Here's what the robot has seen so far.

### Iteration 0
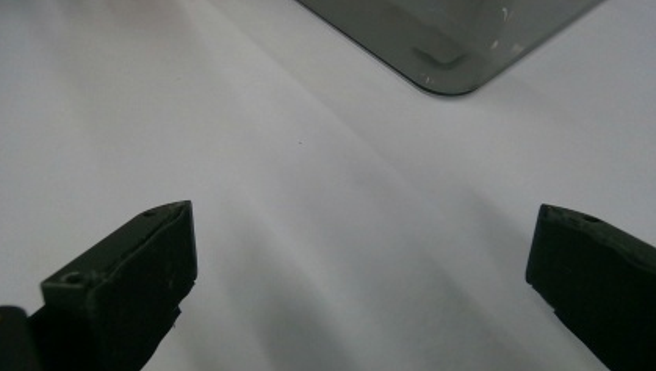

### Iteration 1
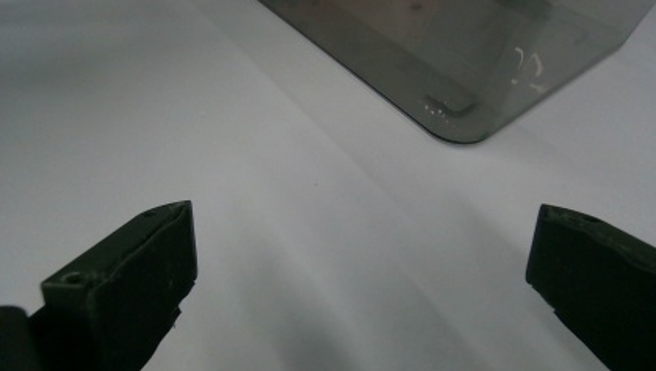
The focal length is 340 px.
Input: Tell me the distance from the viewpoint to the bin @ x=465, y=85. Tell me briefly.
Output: The camera is separated from the bin @ x=465, y=85 by 7.6 inches.
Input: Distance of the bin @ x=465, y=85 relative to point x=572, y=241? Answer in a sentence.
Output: The real-world distance between point x=572, y=241 and the bin @ x=465, y=85 is approximately 5.5 inches.
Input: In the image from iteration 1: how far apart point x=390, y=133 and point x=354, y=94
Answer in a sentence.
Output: The segment joining point x=390, y=133 and point x=354, y=94 has a length of 1.4 inches.
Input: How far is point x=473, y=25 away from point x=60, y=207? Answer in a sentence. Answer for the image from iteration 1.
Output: The direct distance between point x=473, y=25 and point x=60, y=207 works out to 10.3 inches.
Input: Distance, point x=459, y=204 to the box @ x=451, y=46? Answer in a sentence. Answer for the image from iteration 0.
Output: The estimated distance from the box @ x=451, y=46 to point x=459, y=204 is 3.7 inches.
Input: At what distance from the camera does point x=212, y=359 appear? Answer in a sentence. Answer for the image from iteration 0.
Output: From where the picture was taken, point x=212, y=359 is about 4.3 inches away.
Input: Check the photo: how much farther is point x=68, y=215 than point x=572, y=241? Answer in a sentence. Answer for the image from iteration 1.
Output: Point x=68, y=215 sits deeper in the scene than point x=572, y=241, by 3.1 inches.
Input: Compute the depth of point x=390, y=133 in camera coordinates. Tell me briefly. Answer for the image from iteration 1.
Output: Measured from the camera, point x=390, y=133 is 6.9 inches away.
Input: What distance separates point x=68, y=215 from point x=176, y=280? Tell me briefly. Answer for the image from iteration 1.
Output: distance from point x=68, y=215 to point x=176, y=280 is roughly 4.6 inches
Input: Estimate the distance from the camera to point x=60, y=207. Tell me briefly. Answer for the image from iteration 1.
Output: The picture puts point x=60, y=207 at a depth of 6.2 inches.
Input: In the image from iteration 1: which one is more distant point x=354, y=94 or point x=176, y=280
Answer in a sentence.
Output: Of point x=354, y=94 and point x=176, y=280, the one farther from the camera is point x=354, y=94.
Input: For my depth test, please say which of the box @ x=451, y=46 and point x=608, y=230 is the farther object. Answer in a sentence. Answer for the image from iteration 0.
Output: Between the box @ x=451, y=46 and point x=608, y=230, the more distant from the lens is the box @ x=451, y=46.
